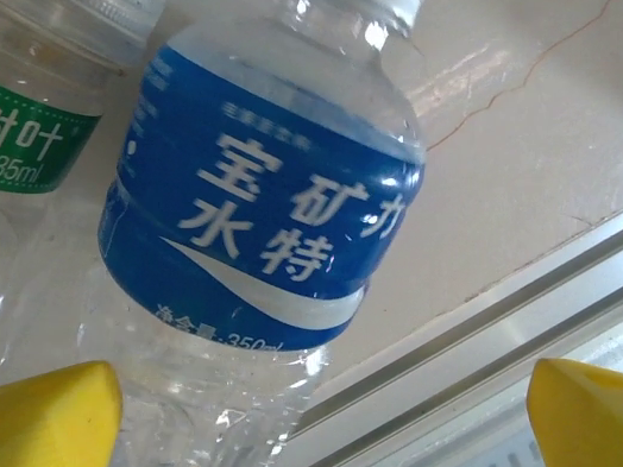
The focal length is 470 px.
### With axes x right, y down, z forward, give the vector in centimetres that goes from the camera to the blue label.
(-1.1, 0.2, 7.8)

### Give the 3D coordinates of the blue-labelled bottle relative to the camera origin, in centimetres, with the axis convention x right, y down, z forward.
(-0.9, -0.3, 7.7)

